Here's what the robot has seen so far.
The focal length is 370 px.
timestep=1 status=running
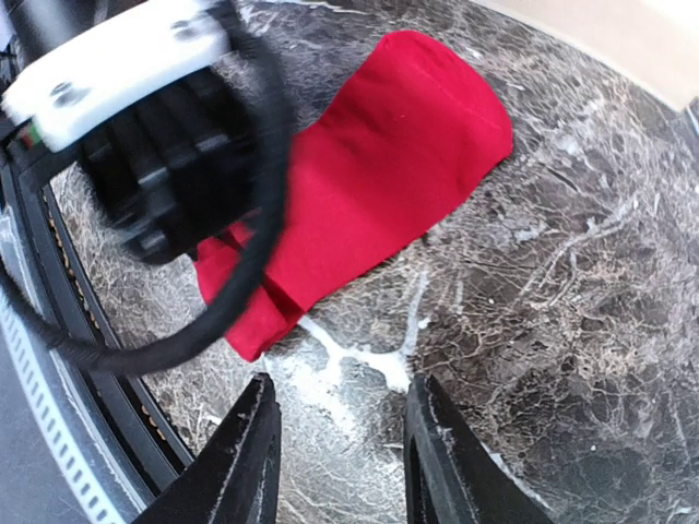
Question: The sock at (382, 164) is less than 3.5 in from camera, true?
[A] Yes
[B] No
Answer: B

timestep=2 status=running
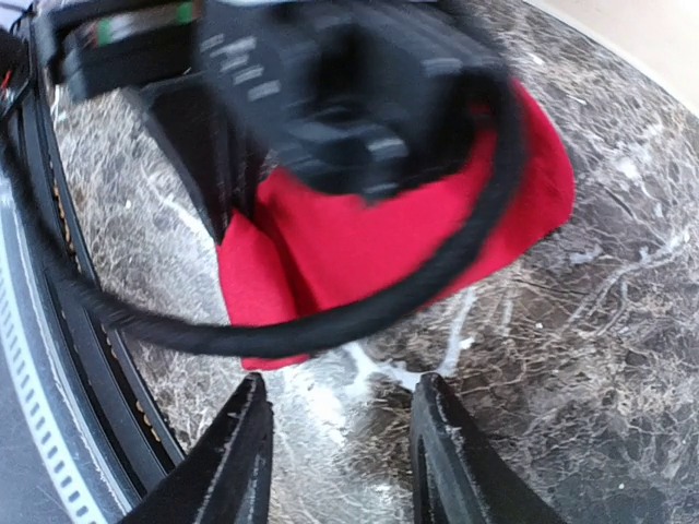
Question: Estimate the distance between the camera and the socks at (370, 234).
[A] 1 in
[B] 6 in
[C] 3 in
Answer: B

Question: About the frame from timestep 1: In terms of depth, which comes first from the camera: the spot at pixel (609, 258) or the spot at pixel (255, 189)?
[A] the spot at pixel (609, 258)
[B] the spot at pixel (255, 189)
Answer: B

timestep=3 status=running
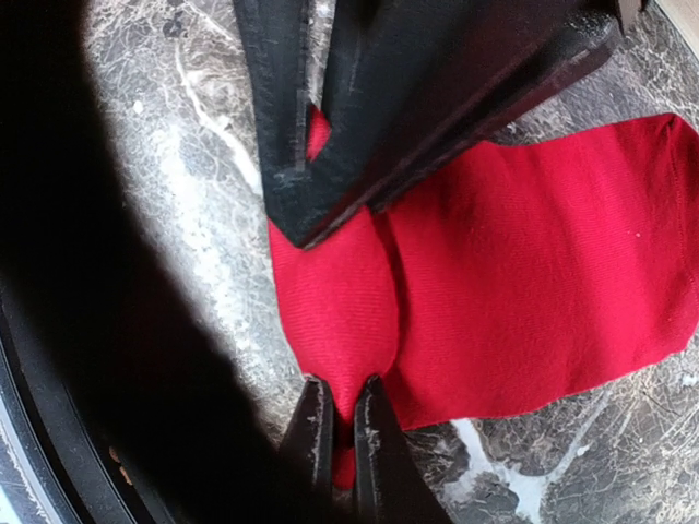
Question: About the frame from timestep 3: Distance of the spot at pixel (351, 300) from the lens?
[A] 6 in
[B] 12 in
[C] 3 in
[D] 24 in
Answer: C

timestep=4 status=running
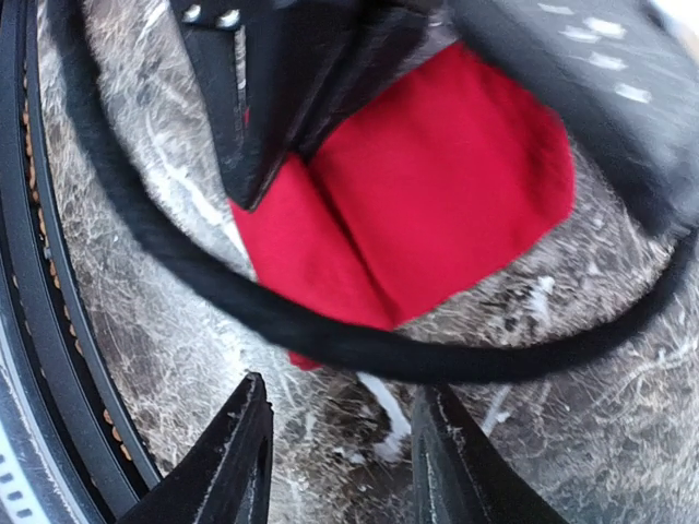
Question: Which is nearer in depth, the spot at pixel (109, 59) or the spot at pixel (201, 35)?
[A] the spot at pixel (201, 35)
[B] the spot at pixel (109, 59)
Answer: A

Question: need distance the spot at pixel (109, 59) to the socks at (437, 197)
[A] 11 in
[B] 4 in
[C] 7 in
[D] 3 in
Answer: C

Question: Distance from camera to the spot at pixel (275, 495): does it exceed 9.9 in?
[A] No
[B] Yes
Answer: A

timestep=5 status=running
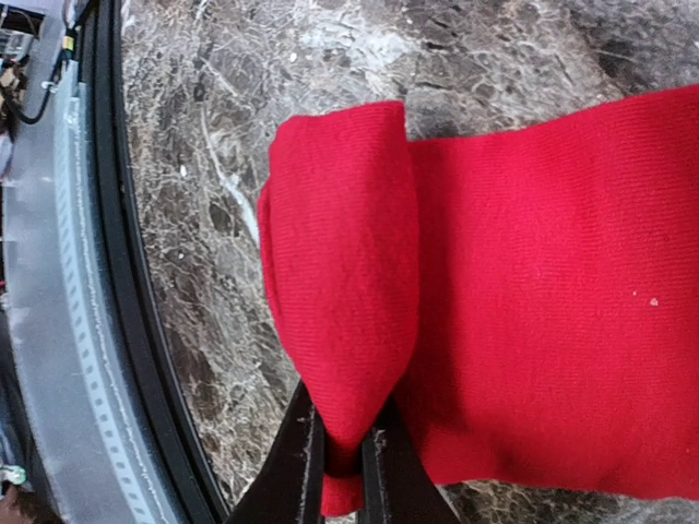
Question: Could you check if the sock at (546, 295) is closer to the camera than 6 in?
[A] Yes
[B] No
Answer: A

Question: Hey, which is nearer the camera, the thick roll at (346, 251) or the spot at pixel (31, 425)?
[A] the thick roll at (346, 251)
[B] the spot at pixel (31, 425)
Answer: A

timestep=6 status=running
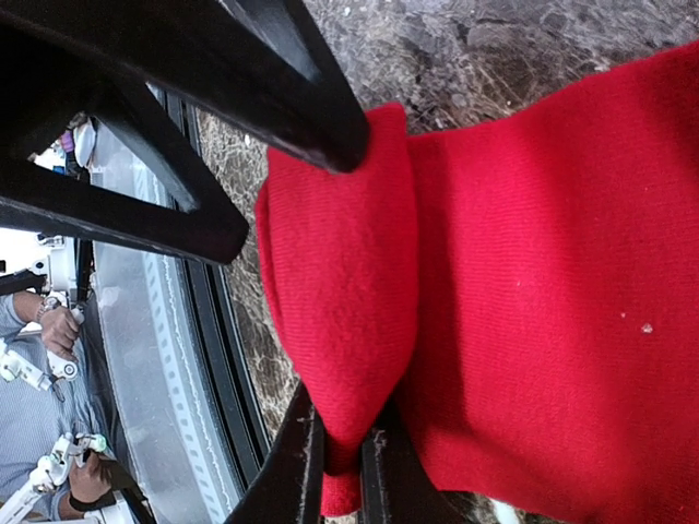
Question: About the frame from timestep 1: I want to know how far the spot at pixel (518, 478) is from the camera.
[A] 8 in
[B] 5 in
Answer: B

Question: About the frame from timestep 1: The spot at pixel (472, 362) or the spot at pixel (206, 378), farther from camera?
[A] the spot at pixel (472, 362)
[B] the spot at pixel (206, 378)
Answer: B

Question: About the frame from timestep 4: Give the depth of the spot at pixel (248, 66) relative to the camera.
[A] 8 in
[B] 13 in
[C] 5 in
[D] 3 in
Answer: D

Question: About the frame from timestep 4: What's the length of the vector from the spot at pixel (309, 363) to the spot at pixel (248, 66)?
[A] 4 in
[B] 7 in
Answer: A

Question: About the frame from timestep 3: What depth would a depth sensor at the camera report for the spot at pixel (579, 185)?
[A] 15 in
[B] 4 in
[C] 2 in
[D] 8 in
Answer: B

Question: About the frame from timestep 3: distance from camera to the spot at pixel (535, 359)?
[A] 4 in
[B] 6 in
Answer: A

